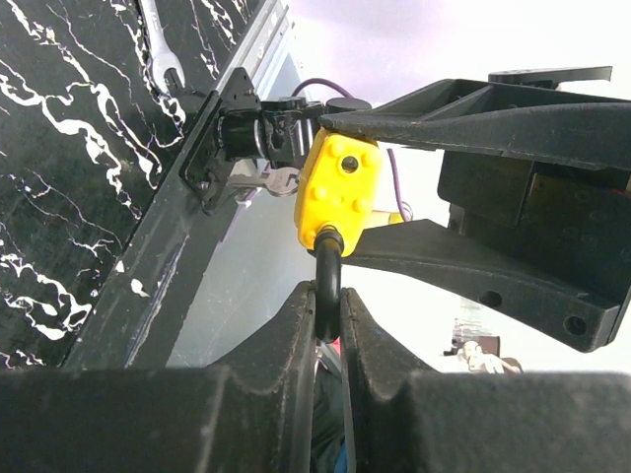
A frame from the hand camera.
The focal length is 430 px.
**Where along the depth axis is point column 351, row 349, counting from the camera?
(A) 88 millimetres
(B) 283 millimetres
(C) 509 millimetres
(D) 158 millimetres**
A

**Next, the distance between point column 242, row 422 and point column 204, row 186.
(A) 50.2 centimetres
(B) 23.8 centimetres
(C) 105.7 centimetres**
A

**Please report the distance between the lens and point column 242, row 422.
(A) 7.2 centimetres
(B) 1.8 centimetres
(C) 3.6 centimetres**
C

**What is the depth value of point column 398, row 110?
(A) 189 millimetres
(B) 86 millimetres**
A

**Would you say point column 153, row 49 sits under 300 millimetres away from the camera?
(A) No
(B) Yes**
A

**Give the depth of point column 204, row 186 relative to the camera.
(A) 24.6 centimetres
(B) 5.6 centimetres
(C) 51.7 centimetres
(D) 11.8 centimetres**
C

